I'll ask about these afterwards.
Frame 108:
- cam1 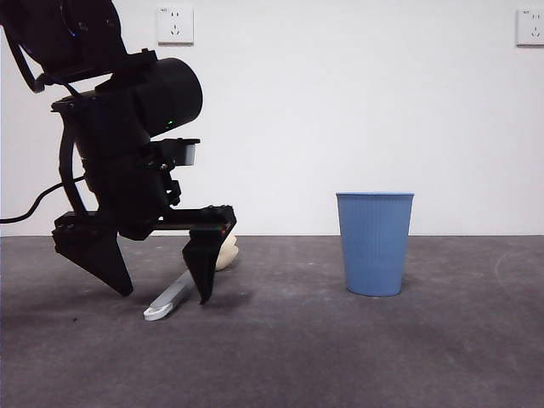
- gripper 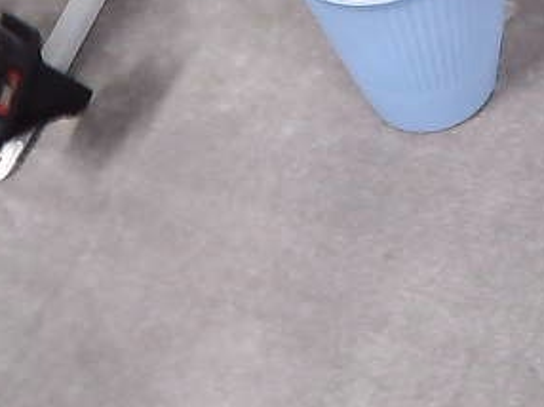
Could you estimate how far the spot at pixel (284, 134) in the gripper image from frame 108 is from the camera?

41.9 centimeters

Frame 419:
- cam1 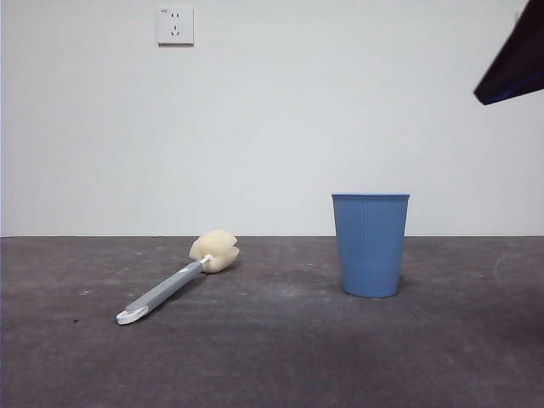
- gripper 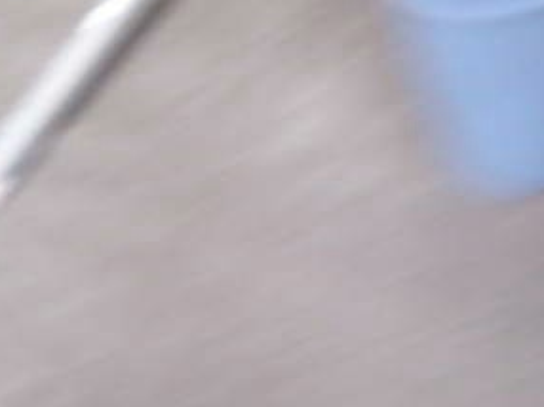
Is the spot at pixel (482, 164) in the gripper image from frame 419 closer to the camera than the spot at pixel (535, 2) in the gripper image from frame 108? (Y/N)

Y

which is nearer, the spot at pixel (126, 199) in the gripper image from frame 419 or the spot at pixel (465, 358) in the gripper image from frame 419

the spot at pixel (465, 358) in the gripper image from frame 419

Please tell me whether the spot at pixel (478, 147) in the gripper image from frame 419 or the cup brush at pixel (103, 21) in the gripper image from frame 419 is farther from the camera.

the cup brush at pixel (103, 21) in the gripper image from frame 419

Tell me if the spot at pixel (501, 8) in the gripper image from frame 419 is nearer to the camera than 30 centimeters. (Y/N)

Y

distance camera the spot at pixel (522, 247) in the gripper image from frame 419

31.7 centimeters

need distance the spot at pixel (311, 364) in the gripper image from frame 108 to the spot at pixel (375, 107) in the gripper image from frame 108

11.8 centimeters

